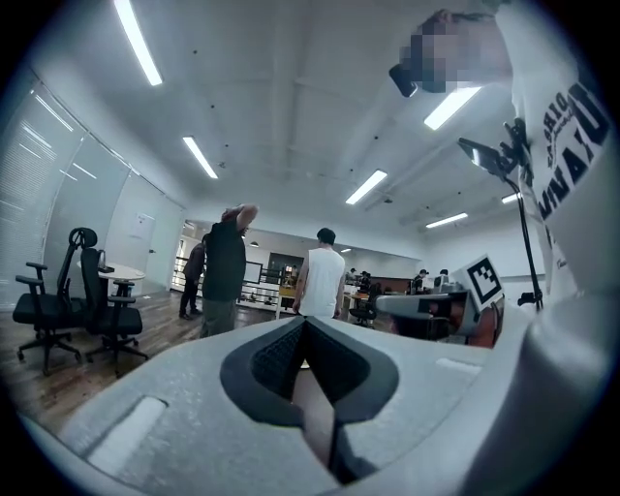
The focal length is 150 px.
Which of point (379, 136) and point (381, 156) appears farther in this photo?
point (381, 156)

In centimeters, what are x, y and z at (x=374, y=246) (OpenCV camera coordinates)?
(219.5, 2.3, 464.2)

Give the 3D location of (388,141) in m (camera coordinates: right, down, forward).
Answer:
(1.540, -1.994, 2.257)

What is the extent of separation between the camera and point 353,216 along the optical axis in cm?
463.8

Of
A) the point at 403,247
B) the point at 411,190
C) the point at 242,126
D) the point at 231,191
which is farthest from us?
the point at 403,247

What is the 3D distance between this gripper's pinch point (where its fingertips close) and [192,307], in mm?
3579

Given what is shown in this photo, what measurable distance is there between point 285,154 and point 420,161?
303.3 cm

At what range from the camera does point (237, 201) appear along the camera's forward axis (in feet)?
13.144

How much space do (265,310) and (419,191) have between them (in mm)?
5171

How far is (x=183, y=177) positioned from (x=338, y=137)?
4.038 meters

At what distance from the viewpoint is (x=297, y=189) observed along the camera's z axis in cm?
439.6

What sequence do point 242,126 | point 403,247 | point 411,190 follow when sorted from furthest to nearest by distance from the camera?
point 403,247
point 411,190
point 242,126

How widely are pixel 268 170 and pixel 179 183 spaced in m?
2.494

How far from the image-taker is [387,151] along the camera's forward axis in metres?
2.473

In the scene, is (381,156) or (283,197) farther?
(283,197)

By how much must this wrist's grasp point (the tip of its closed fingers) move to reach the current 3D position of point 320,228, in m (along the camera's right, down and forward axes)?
(0.344, -0.588, 4.264)

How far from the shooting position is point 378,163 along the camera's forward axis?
2.842 m

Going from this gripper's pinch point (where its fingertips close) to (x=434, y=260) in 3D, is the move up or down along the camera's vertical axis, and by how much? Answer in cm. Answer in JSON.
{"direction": "down", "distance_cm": 47.6}

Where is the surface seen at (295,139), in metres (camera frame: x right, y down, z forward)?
(-0.268, -2.282, 2.753)

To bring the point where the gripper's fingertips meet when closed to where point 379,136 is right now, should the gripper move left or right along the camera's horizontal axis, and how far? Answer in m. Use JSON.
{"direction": "right", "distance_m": 1.317}

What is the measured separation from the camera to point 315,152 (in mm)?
3024

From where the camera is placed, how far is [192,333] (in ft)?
5.543

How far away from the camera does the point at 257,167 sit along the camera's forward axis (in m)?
3.654

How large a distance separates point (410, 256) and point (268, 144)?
578.2cm

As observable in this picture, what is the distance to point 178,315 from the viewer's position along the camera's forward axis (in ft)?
7.016

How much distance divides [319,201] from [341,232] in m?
1.173
